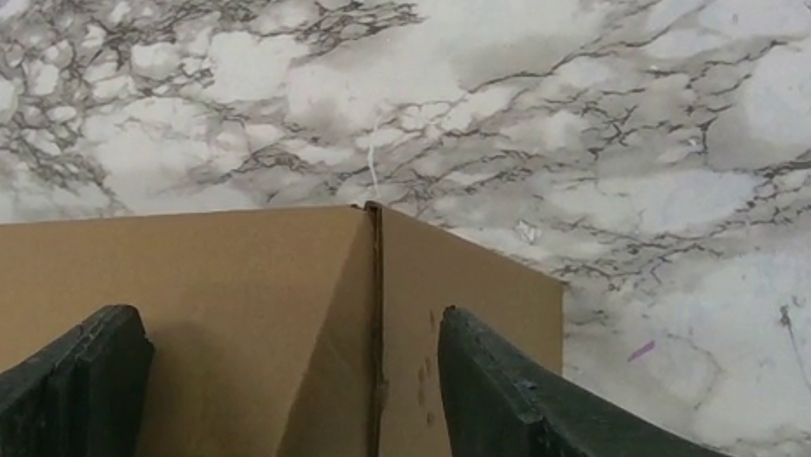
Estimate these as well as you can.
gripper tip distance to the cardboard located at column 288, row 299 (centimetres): 0.8
